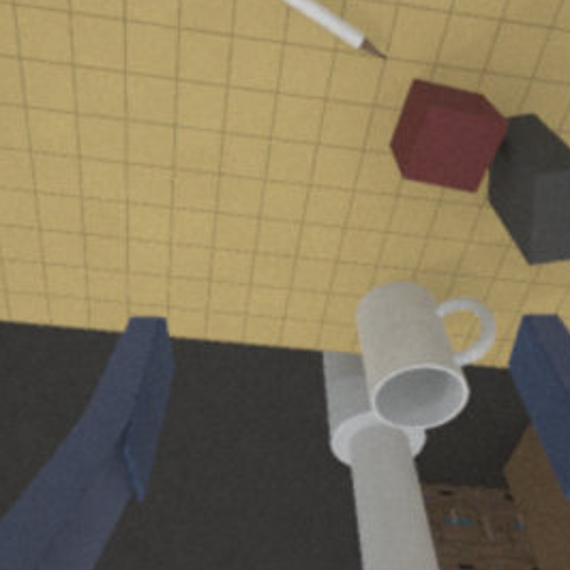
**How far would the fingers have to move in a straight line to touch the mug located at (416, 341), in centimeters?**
29.4 centimeters.

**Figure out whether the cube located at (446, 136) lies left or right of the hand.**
Right.

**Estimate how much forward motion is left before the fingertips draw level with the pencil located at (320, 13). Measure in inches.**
10.1 inches.

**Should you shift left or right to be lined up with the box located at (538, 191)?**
Right.

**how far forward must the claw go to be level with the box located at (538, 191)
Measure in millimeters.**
186 millimeters.

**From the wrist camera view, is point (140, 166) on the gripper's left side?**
Yes.

